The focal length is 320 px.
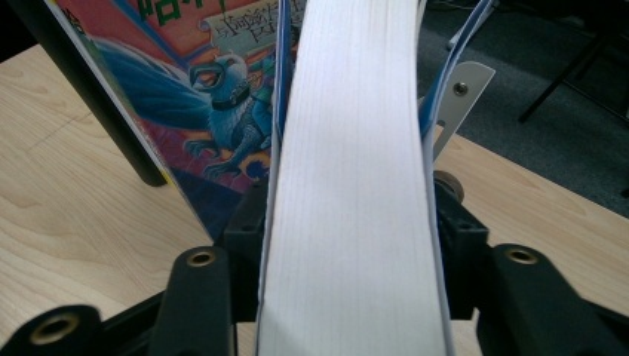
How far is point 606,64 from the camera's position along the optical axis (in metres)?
1.500

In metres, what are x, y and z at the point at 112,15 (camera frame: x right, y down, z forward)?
(-0.099, -0.080, 0.157)

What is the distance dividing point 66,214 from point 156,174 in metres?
0.097

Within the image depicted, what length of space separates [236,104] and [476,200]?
0.881ft

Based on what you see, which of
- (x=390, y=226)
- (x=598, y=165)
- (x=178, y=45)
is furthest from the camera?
(x=598, y=165)

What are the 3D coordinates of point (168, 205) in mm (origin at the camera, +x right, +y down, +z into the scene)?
(-148, 28, 327)

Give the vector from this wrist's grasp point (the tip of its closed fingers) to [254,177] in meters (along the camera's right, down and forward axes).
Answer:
(-0.061, -0.007, 0.171)

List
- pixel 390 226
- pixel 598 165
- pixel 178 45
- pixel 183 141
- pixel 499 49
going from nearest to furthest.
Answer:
pixel 390 226, pixel 178 45, pixel 183 141, pixel 598 165, pixel 499 49

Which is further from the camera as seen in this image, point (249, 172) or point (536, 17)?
point (536, 17)

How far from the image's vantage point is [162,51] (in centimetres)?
18.2

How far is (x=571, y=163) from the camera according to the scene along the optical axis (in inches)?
46.97

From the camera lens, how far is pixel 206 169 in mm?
243

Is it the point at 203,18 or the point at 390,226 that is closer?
the point at 390,226

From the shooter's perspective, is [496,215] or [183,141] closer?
[183,141]

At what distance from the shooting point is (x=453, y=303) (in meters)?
0.075

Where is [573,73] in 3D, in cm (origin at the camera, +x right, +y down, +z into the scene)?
(118.1, -47.7, 145.6)

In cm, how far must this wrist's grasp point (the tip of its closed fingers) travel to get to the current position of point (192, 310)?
6.7

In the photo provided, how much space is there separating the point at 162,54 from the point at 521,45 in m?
1.843

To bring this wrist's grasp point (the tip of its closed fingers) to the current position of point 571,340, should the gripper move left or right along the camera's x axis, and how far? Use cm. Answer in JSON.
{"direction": "right", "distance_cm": 3.0}

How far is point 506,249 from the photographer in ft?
0.227

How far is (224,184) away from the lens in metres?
0.263

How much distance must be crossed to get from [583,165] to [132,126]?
1.483 meters

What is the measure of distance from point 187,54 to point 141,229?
0.639ft

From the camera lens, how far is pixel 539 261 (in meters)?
0.065

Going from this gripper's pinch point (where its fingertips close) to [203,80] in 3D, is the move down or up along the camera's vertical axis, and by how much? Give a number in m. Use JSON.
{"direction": "up", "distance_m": 0.070}

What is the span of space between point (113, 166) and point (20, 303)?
0.144m

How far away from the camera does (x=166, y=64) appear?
7.36 inches
